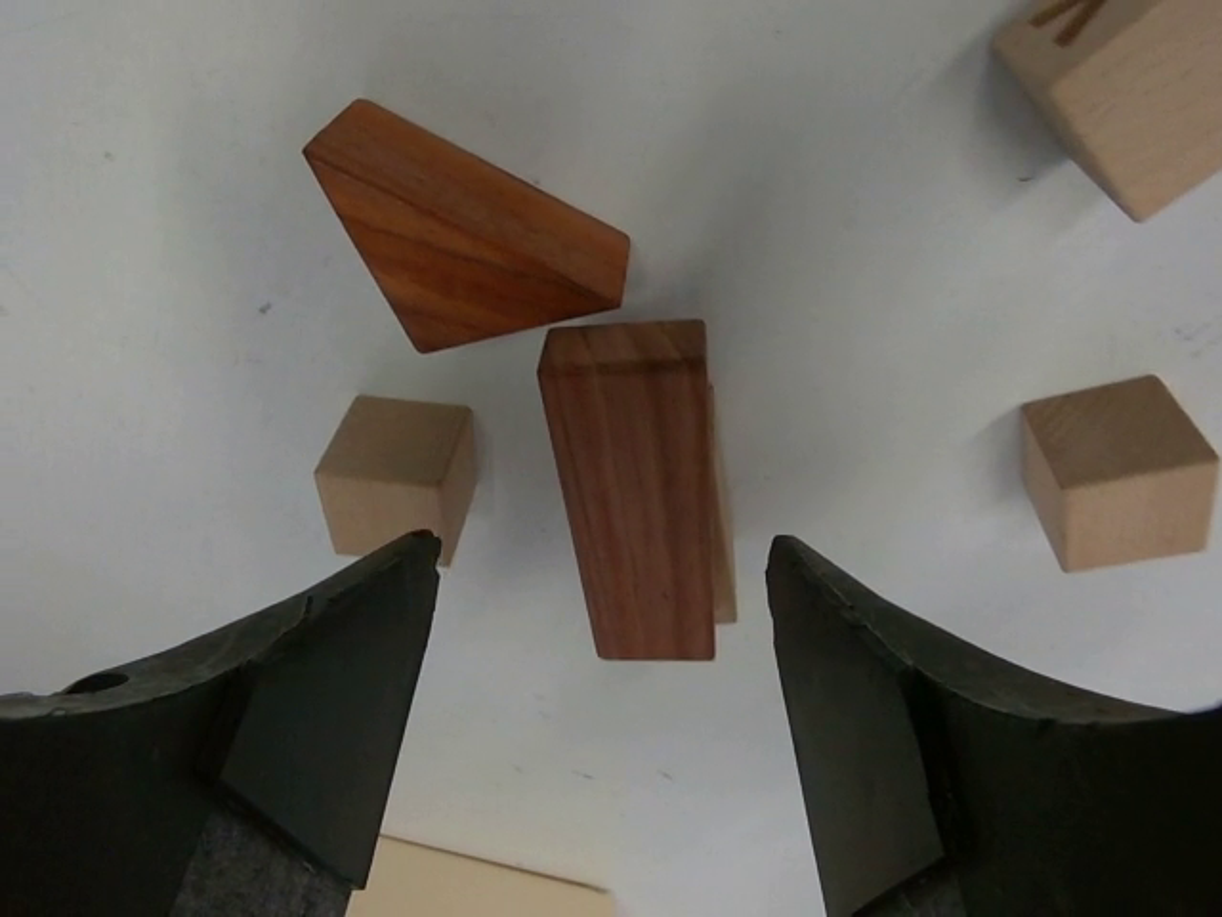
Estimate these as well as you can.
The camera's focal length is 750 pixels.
Would turning the camera left swing it toward or away from the lined cube at (396,469)?

Toward

In normalised coordinates running from -1 at the left edge to +1 at the right edge, is the pale wooden box at (1121,75)'s horizontal coordinate positive or negative?

Positive

Which appears later when sweeping across the photo from right to left, the reddish-brown oblong wooden block at (625,386) or the lined cube at (396,469)?

The lined cube

To centre the pale wooden box at (1121,75) by trimming the frame, which side should I trim, right or left?

Left

